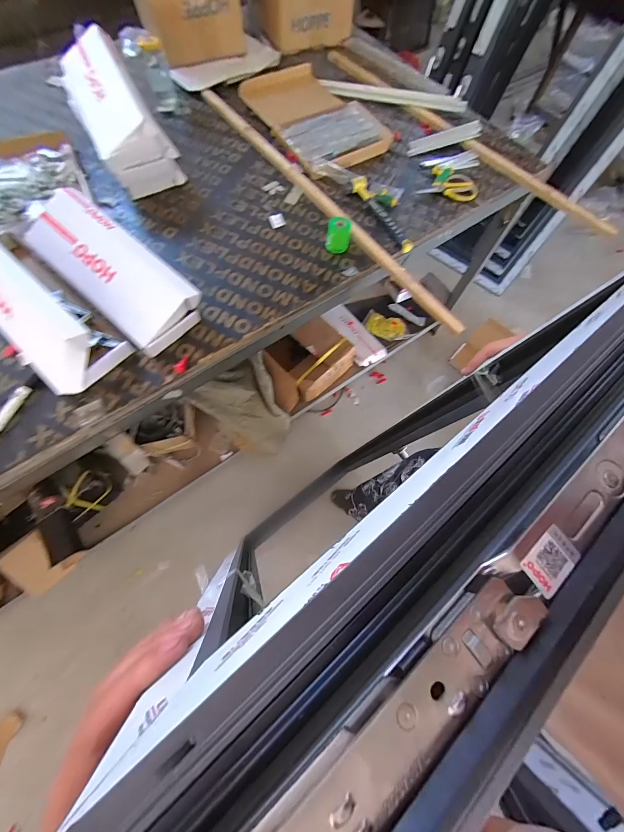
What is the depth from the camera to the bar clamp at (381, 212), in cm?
81.9
